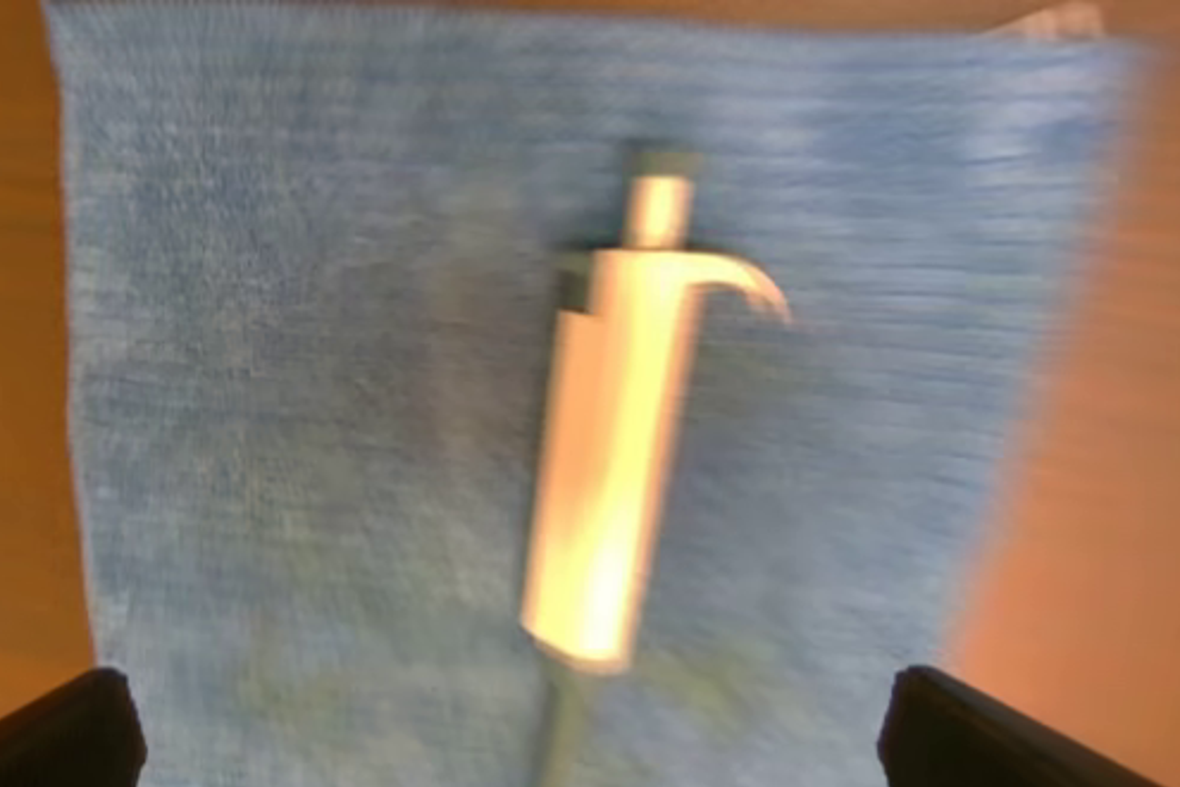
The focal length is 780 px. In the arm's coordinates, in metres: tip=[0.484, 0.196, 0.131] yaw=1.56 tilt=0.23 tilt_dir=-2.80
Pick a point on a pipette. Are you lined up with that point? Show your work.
Pipette: at (604, 478)
Going straight down, the gripper lands at: (559, 446)
Gap right in the picture ≈ 0.012 m
Gap up in the picture ≈ -0.006 m
Picture right, in the arm's axes = (cos(yaw), sin(yaw)) = (cos(1.56), sin(1.56)) = (0.011, 1.000)
Picture up, in the arm's axes = (-sin(yaw), cos(yaw)) = (-1.000, 0.011)
Move = gap right * picture right + gap up * picture up = 0.012 * (0.011, 1.000) + (-0.006) * (-1.000, 0.011) = (0.006, 0.012) m
New position = tip + move = (0.484, 0.196) + (0.006, 0.012) = (0.490, 0.208) m
Distance to move = sqrt(0.006^2 + 0.012^2) = 0.013 m
Lined up (within 0.02 m)? 0.013 < 0.02, so yes
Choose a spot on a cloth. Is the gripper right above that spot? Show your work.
Cloth: at (270, 358)
Going straight down, the gripper lands at: (559, 446)
Gap right in the picture ≈ -0.088 m
Gap up in the picture ≈ 0.023 m
Picture right, in the arm's axes = (cos(yaw), sin(yaw)) = (cos(1.56), sin(1.56)) = (0.011, 1.000)
Picture up, in the arm's axes = (-sin(yaw), cos(yaw)) = (-1.000, 0.011)
Move = gap right * picture right + gap up * picture up = -0.088 * (0.011, 1.000) + 0.023 * (-1.000, 0.011) = (-0.024, -0.088) m
New position = tip + move = (0.484, 0.196) + (-0.024, -0.088) = (0.460, 0.108) m
Distance to move = sqrt((-0.024)^2 + (-0.088)^2) = 0.091 m
Lined up (within 0.02 m)? 0.091 >= 0.02, so no
